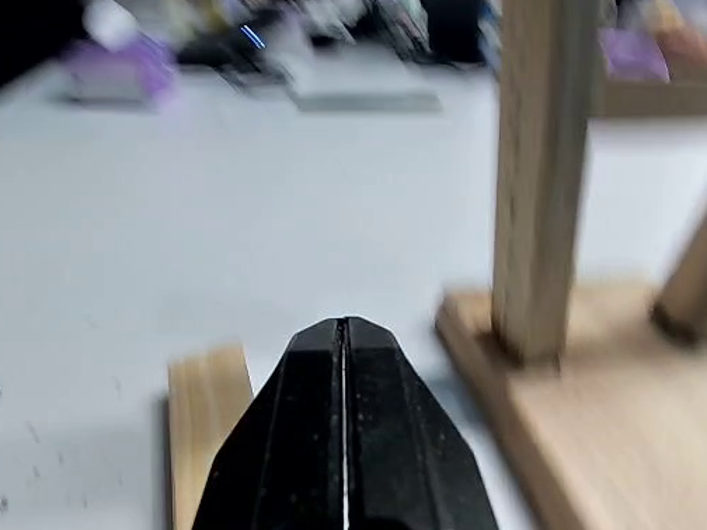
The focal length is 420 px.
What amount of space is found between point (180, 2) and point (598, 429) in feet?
3.934

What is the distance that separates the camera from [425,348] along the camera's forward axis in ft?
0.749

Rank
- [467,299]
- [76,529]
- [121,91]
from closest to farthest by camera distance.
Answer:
[76,529]
[467,299]
[121,91]

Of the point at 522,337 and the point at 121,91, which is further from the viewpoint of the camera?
the point at 121,91

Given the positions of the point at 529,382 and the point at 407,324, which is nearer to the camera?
the point at 529,382

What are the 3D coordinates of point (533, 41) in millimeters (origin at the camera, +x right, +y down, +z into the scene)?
(57, -70, 146)

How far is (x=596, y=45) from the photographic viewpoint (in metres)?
0.142

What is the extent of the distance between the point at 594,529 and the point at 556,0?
0.538ft

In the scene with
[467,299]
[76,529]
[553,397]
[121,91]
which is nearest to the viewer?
[76,529]

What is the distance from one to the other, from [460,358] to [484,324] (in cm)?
2.1

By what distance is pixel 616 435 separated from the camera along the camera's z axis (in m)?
0.168

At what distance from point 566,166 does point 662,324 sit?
0.420 ft

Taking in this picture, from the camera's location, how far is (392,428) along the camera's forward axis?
62 millimetres

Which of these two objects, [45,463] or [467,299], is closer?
[45,463]

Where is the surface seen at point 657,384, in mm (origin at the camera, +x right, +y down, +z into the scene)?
(135, 54, 193)

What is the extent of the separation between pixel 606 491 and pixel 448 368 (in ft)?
0.277

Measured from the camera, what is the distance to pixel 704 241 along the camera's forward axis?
0.207 m

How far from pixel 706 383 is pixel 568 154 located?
13.2 cm

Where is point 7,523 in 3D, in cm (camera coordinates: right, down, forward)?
(-12.1, 9.0, 13.5)

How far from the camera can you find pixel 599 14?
13.9 centimetres

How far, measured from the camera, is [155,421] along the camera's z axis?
0.581 ft

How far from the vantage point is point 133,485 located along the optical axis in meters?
0.152

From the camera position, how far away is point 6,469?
5.97 inches
